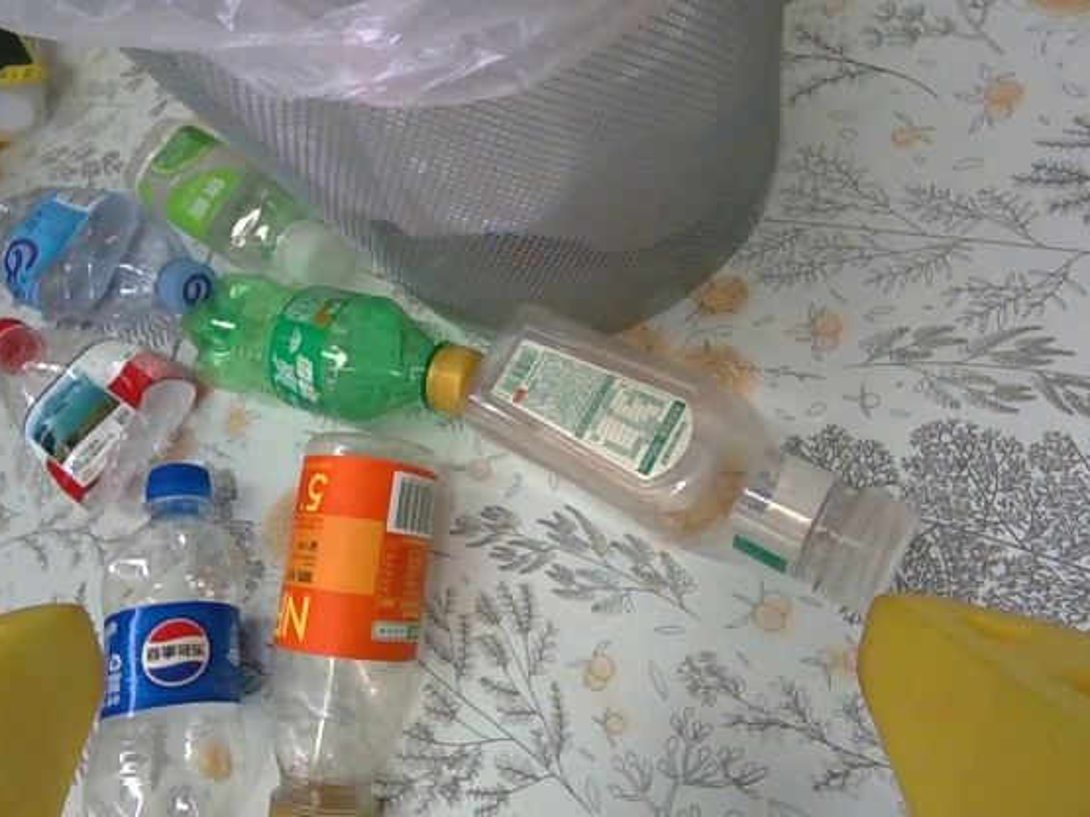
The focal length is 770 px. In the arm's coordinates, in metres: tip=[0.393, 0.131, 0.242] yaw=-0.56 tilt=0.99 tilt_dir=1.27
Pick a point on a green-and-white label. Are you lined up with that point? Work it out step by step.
Green-and-white label: pixel (641, 425)
Spot straight below the gripper: (709, 714)
Error right in the picture ~ -0.001 m
Error up in the picture ~ 0.090 m
Picture right, in the arm's axes = (cos(yaw), sin(yaw)) = (cos(-0.56), sin(-0.56)) = (0.847, -0.531)
Picture up, in the arm's axes = (-sin(yaw), cos(yaw)) = (0.531, 0.847)
Move = error right * picture right + error up * picture up = -0.001 * (0.847, -0.531) + 0.090 * (0.531, 0.847) = (0.047, 0.077) m
Goal = tip + move = (0.393, 0.131) + (0.047, 0.077) = (0.440, 0.208) m
Length of the move = sqrt(0.047**2 + 0.077**2) = 0.090 m
Lined up (within 0.02 m)? 0.090 >= 0.02, so no
